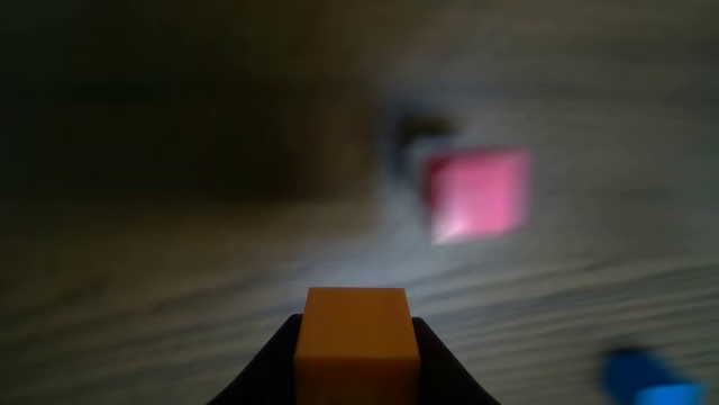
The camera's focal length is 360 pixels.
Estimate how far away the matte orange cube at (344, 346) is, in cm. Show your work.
Real size ≈ 2.6 cm
Opposite edges: (297, 346), (417, 346)
Size in the image = 417 - 297 = 120 px
Distance from the camera = focal length · real size / size in the image = 360 · 2.6 / 120 = 7.8 cm
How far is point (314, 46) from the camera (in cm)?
15.3
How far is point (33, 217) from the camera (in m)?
0.16
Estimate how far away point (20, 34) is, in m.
0.14
